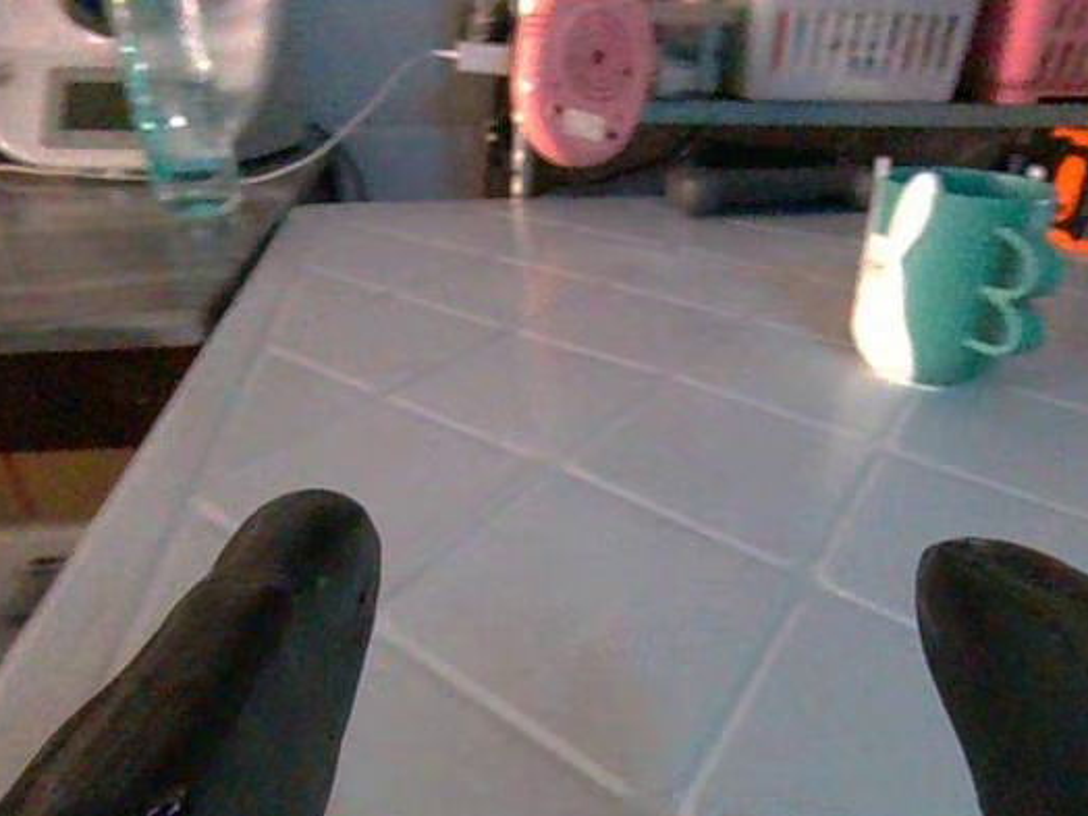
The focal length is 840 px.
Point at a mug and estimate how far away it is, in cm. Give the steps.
Location: (947, 275)
Edges: (858, 267), (1052, 290)
Apparent size = sqrt((1052 - 858)^2 + (290 - 267)^2) = 195 px
Real size: about 8.6 cm
Depth = focal length * real size / apparent size = 840 * 8.6 / 195 = 37.0 cm
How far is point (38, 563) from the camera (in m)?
1.00
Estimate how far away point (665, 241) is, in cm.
63.0
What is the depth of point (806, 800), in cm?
19.1
